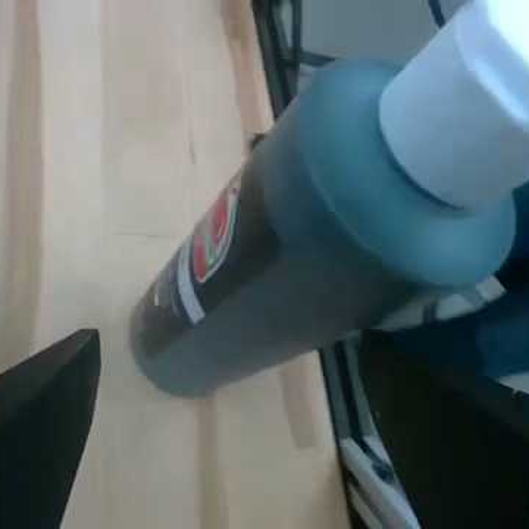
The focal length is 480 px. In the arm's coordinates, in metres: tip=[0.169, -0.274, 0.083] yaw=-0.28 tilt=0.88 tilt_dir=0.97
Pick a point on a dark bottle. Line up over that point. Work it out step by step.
Dark bottle: at (313, 252)
Spot straight below the gripper: (140, 417)
Error right in the image ~ -0.001 m
Error up in the image ~ 0.009 m
Image right, in the arm's axes = (cos(yaw), sin(yaw)) = (cos(-0.28), sin(-0.28)) = (0.961, -0.276)
Image up, in the arm's axes = (-sin(yaw), cos(yaw)) = (0.276, 0.961)
Move = error right * image right + error up * image up = -0.001 * (0.961, -0.276) + 0.009 * (0.276, 0.961) = (0.002, 0.009) m
New position = tip + move = (0.169, -0.274) + (0.002, 0.009) = (0.171, -0.265) m
Distance to move = sqrt(0.002**2 + 0.009**2) = 0.009 m
Lined up before moving (within 0.02 m)? 0.009 < 0.02, so yes
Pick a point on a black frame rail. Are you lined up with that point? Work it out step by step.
Black frame rail: at (357, 440)
Spot straight below the gripper: (140, 417)
Error right in the image ~ 0.101 m
Error up in the image ~ -0.004 m
Image right, in the arm's axes = (cos(yaw), sin(yaw)) = (cos(-0.28), sin(-0.28)) = (0.961, -0.276)
Image up, in the arm's axes = (-sin(yaw), cos(yaw)) = (0.276, 0.961)
Move = error right * image right + error up * image up = 0.101 * (0.961, -0.276) + (-0.004) * (0.276, 0.961) = (0.096, -0.032) m
New position = tip + move = (0.169, -0.274) + (0.096, -0.032) = (0.265, -0.306) m
Distance to move = sqrt(0.096**2 + (-0.032)**2) = 0.101 m
Lined up (within 0.02 m)? 0.101 >= 0.02, so no
